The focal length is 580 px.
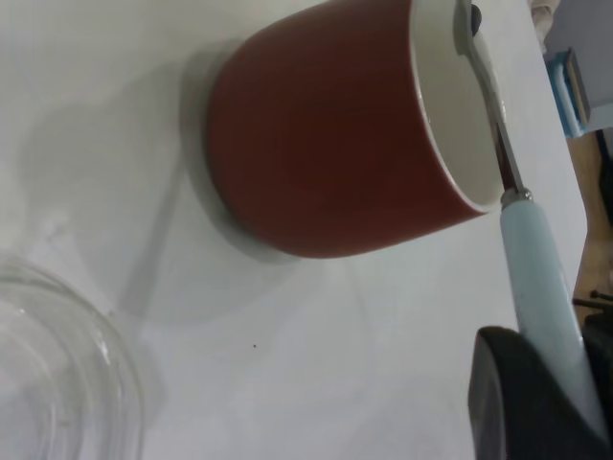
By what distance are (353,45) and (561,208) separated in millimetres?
524

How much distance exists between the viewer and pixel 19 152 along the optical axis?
0.536ft

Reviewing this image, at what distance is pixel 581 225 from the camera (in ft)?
2.29

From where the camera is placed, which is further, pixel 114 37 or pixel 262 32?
pixel 262 32

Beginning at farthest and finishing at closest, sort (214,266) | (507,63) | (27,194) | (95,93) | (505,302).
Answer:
(507,63)
(505,302)
(214,266)
(95,93)
(27,194)

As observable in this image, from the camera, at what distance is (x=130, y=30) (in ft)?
0.66

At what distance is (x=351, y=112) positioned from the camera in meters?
0.17

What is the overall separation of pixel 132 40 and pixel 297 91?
0.201 ft

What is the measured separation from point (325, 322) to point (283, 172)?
3.67 inches

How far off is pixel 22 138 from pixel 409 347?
0.736 ft

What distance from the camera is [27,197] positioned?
0.16 meters

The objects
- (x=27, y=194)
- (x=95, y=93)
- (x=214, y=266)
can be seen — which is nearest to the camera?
(x=27, y=194)

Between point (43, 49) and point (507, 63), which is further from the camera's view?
point (507, 63)

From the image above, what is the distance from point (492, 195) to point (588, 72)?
1.29m

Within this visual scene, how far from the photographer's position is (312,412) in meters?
0.25

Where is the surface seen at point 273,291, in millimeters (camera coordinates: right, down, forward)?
(-16, 22, 239)

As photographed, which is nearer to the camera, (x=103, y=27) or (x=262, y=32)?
(x=103, y=27)

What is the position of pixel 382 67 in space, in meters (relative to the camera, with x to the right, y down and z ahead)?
(0.020, -0.048, 0.168)

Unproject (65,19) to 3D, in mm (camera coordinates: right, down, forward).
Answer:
(-75, -66, 180)

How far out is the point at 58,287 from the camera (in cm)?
16.7

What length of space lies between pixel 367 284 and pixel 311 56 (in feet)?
0.46

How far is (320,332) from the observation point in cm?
26.0

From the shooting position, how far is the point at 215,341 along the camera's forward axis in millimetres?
211
